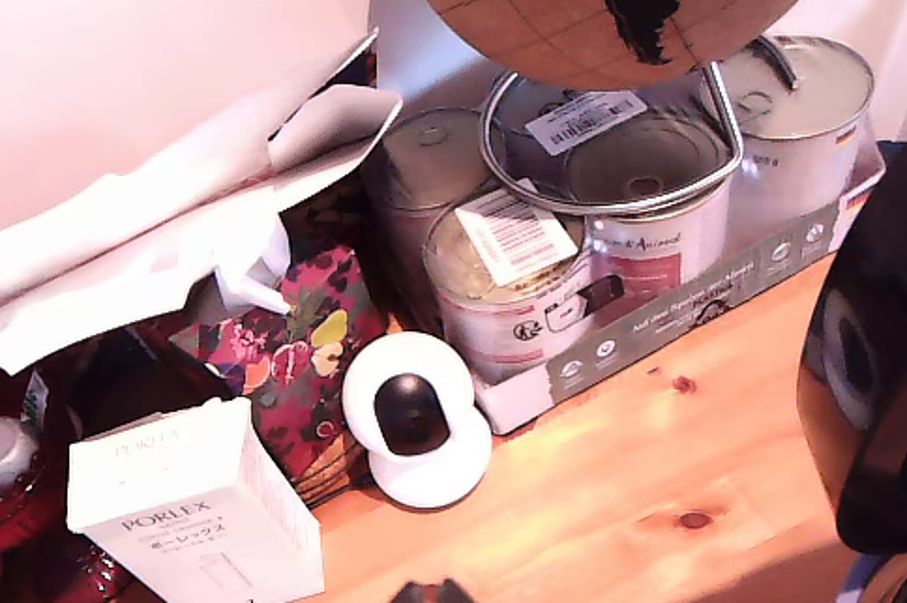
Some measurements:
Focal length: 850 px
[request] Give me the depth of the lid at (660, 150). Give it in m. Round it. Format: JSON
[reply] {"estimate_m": 0.51}
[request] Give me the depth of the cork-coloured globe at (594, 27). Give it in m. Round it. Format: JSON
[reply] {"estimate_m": 0.36}
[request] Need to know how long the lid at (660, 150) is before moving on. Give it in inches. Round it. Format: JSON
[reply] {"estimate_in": 4}
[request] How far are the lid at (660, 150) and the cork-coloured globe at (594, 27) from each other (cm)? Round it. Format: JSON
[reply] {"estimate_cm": 18}
